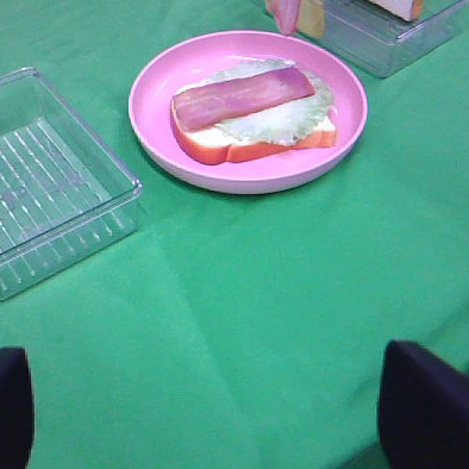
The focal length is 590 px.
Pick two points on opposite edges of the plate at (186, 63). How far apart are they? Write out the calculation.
Actual span ~ 20.8 cm
Opposite edges: (129, 111), (367, 111)
Apparent span = 367 - 129 = 238 px
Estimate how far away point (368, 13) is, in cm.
66.4
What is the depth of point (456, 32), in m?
0.64
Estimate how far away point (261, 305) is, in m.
0.42
